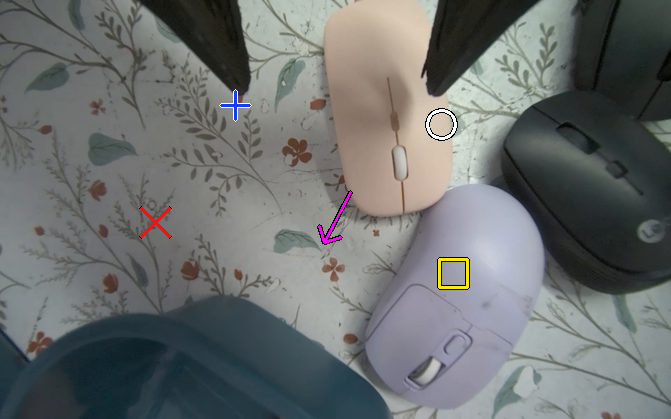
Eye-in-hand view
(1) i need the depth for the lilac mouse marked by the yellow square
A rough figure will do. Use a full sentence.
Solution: Measured from the camera, the lilac mouse marked by the yellow square is 10 cm away.
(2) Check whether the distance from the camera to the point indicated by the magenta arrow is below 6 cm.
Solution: No
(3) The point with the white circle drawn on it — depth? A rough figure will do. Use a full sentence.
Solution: In this image, the depth of the point with the white circle drawn on it is roughly 12 cm.
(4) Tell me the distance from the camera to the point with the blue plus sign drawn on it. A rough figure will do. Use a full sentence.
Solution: Relative to the camera, the point with the blue plus sign drawn on it sits at a depth of 15 cm.
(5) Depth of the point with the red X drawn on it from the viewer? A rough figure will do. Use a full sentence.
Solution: The point with the red X drawn on it lies at roughly 15 cm from the camera.
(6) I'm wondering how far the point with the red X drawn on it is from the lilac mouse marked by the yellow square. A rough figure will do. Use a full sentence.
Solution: The Euclidean distance from the lilac mouse marked by the yellow square to the point with the red X drawn on it measures 17 cm.
